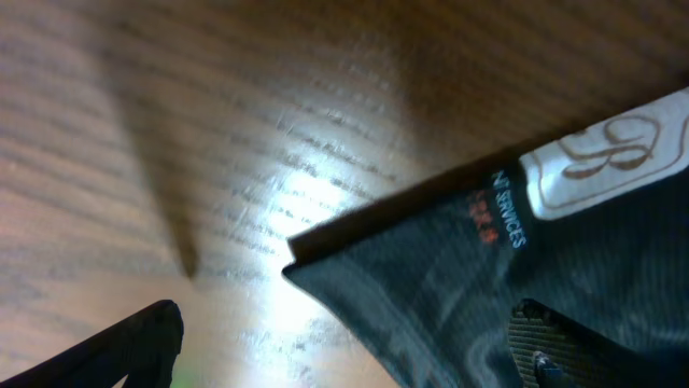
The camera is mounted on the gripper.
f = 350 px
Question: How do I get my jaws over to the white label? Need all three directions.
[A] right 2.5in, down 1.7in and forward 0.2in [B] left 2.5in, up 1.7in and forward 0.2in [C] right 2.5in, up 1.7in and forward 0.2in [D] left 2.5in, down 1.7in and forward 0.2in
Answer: [C]

